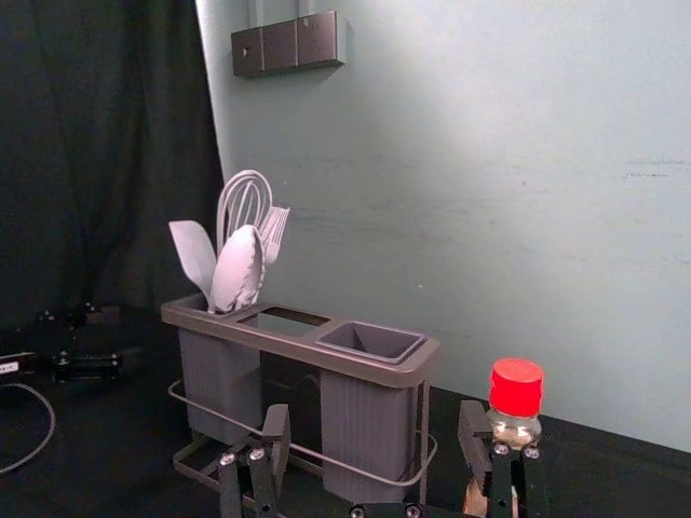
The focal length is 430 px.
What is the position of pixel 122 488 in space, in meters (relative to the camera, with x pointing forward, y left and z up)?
(0.377, 0.199, -0.205)

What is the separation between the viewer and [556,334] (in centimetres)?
73.8

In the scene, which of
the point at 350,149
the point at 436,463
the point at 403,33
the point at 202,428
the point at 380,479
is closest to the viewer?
the point at 380,479

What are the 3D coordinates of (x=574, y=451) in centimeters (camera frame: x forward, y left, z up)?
(42.1, -23.0, -19.2)

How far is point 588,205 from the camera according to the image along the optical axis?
674mm

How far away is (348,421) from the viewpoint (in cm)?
29.0

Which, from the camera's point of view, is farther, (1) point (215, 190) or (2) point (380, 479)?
(1) point (215, 190)

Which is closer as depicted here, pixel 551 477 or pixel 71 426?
pixel 551 477

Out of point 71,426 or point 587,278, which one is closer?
point 71,426

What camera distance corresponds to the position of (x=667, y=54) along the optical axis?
0.59m

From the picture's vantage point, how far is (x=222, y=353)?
1.142 feet

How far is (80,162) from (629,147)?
95.4 cm

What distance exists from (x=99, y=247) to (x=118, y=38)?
0.42 metres

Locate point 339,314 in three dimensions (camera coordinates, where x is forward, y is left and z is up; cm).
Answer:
(96.1, 1.2, -12.3)

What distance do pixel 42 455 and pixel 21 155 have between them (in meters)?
0.56

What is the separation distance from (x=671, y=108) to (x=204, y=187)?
0.86 m

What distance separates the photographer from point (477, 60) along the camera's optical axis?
2.326ft

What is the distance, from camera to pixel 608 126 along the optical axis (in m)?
0.64

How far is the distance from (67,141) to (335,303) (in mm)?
616

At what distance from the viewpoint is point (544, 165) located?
693 millimetres

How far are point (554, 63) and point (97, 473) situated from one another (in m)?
0.80

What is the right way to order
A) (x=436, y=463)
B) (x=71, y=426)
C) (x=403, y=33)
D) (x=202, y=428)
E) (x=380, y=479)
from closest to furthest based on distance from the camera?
(x=380, y=479)
(x=202, y=428)
(x=436, y=463)
(x=71, y=426)
(x=403, y=33)

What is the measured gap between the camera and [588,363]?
722mm
